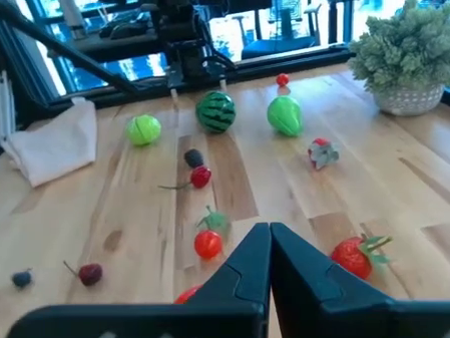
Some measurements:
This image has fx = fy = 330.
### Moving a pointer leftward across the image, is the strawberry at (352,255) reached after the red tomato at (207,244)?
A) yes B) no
B) no

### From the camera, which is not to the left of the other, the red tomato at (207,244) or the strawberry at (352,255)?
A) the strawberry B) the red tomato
A) the strawberry

